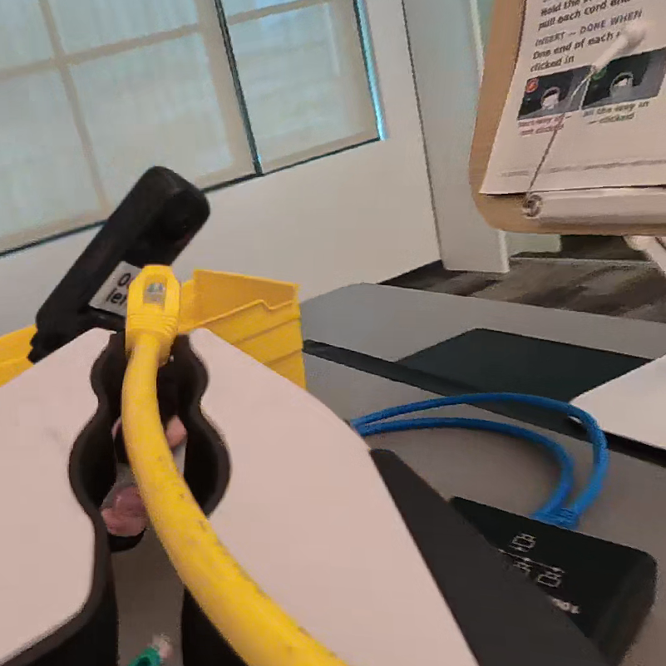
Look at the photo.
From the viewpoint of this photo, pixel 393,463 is 9.8 centimetres away.
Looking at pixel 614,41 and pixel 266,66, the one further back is pixel 266,66.
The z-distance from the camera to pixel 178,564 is 7.7 centimetres.
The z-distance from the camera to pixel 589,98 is 40.9 centimetres.
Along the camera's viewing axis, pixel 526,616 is 7.8 centimetres out.
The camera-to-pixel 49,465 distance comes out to 8.5 centimetres.
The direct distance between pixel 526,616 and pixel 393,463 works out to 2.6 centimetres.
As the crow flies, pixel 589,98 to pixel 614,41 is 2.8 centimetres.
